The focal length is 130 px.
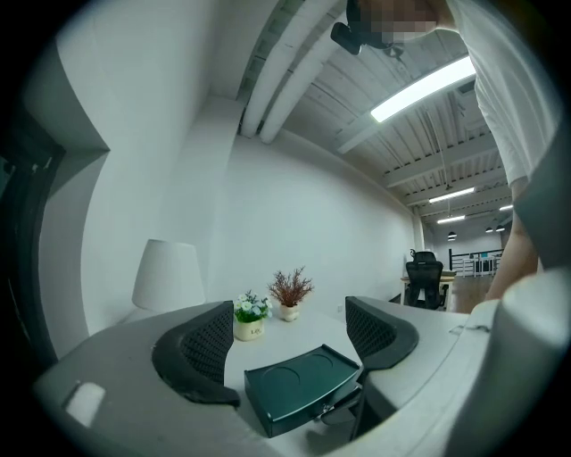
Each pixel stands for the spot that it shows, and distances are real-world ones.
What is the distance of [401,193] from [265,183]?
13.188ft

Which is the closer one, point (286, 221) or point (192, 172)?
point (192, 172)

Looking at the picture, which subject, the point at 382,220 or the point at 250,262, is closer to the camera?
the point at 250,262

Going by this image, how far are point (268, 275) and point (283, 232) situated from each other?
0.437 m

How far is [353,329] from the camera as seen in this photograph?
0.225 feet

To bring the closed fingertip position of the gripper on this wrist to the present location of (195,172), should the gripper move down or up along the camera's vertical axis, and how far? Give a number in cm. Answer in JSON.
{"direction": "up", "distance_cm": 46.7}

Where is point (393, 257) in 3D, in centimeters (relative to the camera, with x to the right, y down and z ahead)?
(227.7, 61.0, 241.5)

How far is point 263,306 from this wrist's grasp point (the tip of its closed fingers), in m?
0.460

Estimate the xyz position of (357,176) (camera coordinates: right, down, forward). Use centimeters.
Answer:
(124.0, -93.3, 212.0)

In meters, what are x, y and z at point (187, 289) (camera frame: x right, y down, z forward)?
(-0.246, 0.150, 0.273)

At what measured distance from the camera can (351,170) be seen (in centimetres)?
206.2

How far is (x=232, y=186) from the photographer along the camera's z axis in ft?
3.803

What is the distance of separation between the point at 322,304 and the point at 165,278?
1.589 m

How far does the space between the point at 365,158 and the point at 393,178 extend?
0.853m

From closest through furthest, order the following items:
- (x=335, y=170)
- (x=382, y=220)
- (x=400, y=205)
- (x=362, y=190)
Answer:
(x=335, y=170) → (x=362, y=190) → (x=382, y=220) → (x=400, y=205)

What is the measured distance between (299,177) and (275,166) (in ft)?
1.020

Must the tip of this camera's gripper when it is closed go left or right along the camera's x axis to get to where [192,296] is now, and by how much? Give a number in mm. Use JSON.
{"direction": "left", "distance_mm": 247}

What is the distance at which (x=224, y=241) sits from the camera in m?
1.073

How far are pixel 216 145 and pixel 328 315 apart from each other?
2.143m

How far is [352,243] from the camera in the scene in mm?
1799

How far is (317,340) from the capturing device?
44.2cm

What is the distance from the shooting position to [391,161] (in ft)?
6.929

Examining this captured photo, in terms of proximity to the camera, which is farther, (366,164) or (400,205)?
(400,205)

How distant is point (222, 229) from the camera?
1.076 m

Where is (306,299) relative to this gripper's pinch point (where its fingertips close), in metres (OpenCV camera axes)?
(0.204, 0.708, 1.236)

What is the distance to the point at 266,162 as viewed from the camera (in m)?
1.348

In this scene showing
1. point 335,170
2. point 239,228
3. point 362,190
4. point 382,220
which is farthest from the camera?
point 382,220
